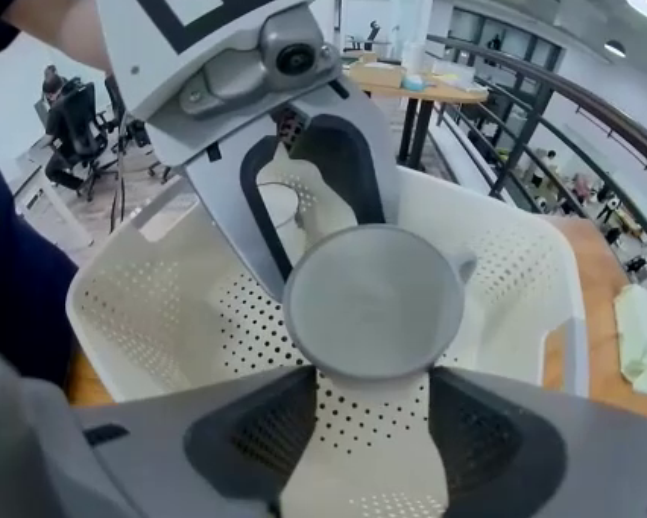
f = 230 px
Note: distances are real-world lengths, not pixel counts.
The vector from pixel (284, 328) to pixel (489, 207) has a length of 24.5 cm.
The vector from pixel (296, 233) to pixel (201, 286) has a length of 14.2 cm.
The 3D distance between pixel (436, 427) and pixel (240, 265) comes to 29.6 cm.
